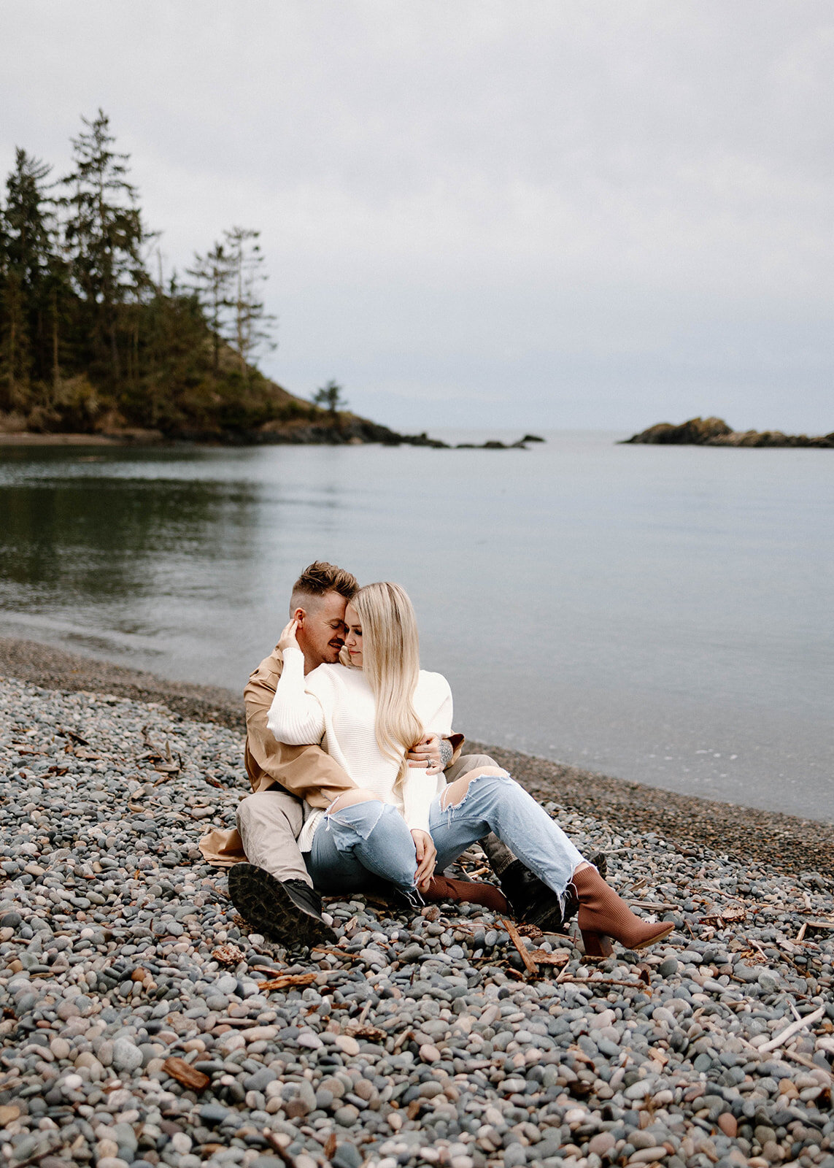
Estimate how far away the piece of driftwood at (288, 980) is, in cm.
356.1
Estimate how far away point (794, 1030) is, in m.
3.391
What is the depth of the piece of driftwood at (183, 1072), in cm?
289.5
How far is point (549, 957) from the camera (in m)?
3.895
